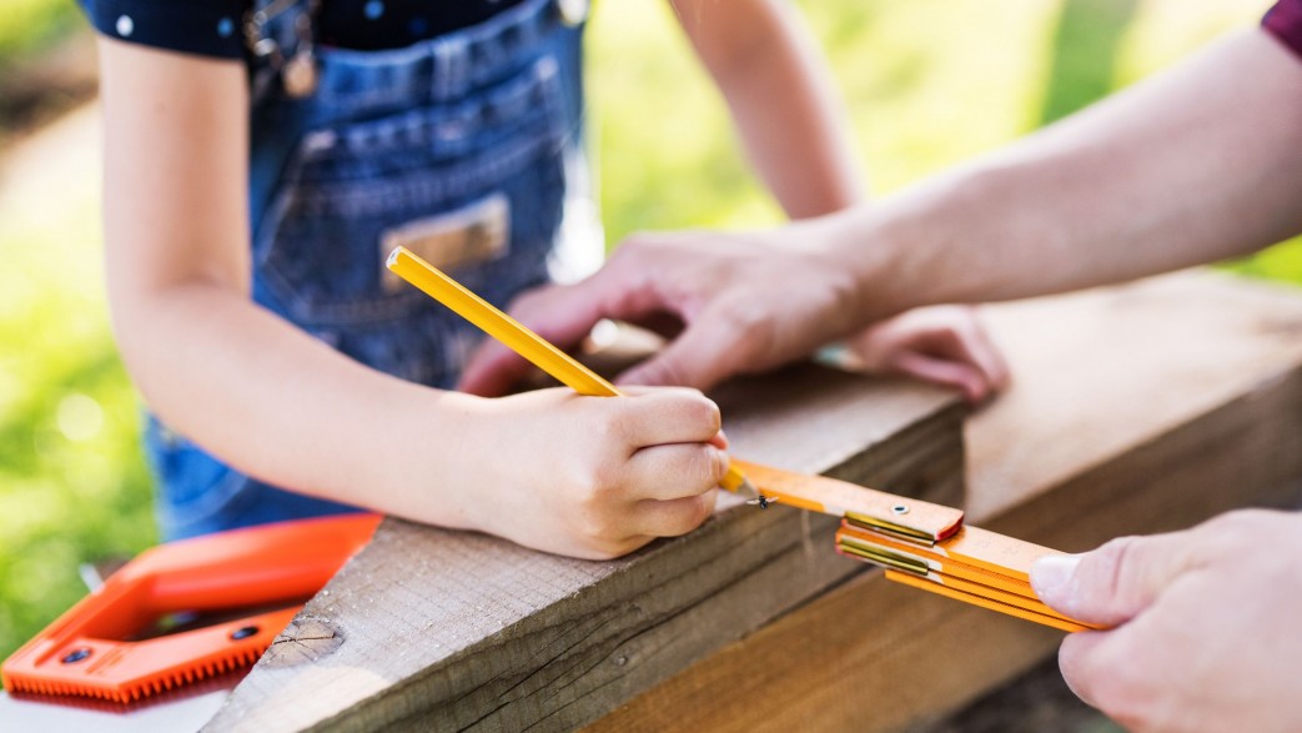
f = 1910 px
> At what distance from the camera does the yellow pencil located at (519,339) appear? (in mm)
Its depth is about 700 millimetres.
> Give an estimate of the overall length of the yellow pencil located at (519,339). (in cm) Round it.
Probably 16 centimetres.
